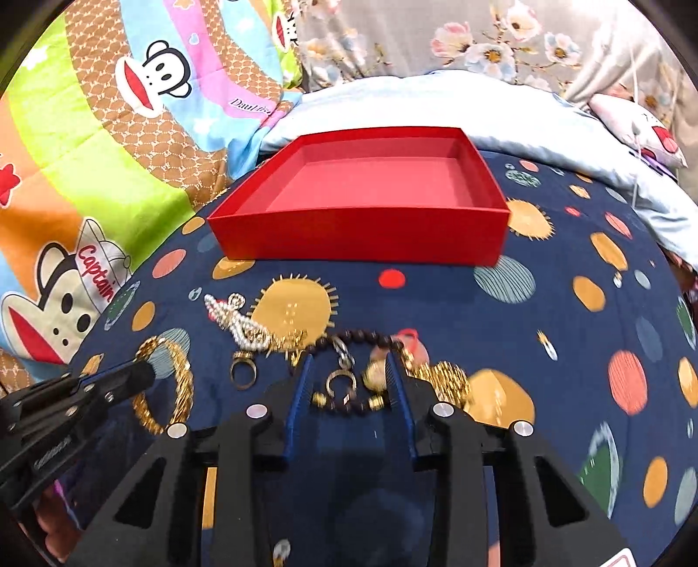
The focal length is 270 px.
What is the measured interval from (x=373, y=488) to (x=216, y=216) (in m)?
0.239

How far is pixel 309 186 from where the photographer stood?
322 mm

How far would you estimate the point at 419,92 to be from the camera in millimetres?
656

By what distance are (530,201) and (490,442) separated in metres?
0.286

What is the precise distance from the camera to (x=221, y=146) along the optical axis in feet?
1.316

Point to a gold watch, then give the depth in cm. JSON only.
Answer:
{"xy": [443, 374], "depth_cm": 14.1}

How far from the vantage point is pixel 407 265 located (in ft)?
0.671

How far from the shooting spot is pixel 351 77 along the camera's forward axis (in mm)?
921

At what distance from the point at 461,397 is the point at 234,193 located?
0.258 metres

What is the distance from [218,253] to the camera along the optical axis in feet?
0.848

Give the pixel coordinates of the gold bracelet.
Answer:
[181,384]

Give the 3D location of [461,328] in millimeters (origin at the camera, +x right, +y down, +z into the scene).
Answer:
(71, 22, 161)

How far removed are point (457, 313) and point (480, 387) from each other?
5.3 centimetres

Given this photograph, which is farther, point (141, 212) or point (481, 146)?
point (481, 146)

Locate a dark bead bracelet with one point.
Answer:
(349, 338)

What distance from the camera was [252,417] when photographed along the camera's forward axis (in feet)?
0.243

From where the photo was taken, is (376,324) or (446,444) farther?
(376,324)

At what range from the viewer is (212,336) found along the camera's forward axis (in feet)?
0.607

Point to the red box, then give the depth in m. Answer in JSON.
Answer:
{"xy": [361, 235], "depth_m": 0.191}

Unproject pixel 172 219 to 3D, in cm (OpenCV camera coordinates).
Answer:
(-26.2, -11.1, 32.6)

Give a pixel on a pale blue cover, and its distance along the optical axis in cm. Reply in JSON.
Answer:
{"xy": [436, 104], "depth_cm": 50.1}

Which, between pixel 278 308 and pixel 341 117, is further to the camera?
pixel 341 117
